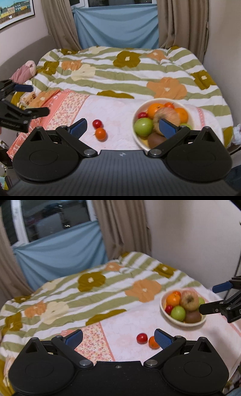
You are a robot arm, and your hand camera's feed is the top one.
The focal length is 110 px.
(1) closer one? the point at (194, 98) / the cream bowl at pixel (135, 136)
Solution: the cream bowl at pixel (135, 136)
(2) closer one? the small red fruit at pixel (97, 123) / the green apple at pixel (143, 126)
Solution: the green apple
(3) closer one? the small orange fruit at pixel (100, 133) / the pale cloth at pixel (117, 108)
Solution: the small orange fruit
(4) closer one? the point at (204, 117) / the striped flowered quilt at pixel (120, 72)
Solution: the point at (204, 117)
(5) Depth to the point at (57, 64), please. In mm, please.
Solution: 1015 millimeters
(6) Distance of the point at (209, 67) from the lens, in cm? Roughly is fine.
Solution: 100 centimeters
